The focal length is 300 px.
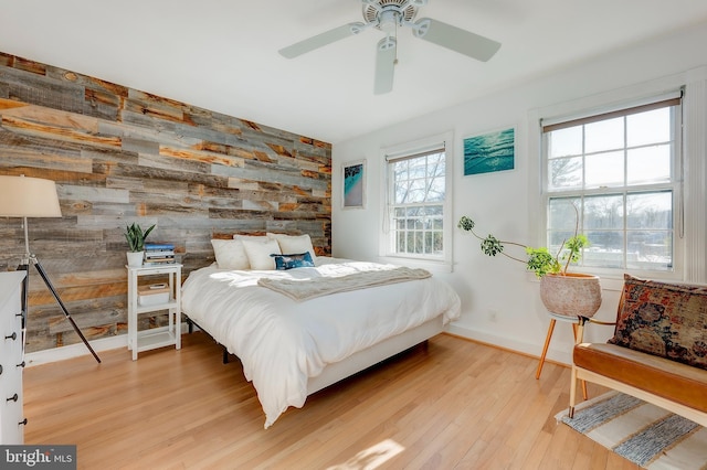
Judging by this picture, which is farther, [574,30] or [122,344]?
[122,344]

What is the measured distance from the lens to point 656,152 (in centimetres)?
225

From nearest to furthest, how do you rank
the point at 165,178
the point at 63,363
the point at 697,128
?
the point at 697,128 → the point at 63,363 → the point at 165,178

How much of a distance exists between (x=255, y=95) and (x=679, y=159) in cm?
349

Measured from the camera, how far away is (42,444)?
156 centimetres

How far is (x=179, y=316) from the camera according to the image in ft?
9.03

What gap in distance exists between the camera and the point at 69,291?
8.63 feet

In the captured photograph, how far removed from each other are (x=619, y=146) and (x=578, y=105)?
0.45 metres

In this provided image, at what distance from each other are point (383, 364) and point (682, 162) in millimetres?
2621

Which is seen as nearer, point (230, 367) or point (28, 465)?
point (28, 465)

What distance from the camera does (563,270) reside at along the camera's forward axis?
2365mm

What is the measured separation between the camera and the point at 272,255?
328 centimetres

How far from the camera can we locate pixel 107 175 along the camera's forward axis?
2.81 metres

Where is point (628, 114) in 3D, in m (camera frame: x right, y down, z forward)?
(2.09, -0.92, 2.32)

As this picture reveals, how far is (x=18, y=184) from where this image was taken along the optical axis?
1890 mm

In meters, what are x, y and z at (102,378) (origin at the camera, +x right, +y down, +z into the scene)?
(-1.86, 1.06, 2.25)

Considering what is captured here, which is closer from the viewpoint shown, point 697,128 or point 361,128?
point 697,128

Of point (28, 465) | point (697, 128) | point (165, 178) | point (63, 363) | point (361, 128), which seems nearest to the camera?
point (28, 465)

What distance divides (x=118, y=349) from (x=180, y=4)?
2.87 meters

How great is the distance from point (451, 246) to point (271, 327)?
222 cm

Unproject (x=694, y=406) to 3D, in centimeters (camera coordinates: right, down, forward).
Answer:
(152, 76, 135)

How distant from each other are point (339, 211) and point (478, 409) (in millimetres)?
3202

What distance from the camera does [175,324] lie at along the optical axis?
3123mm
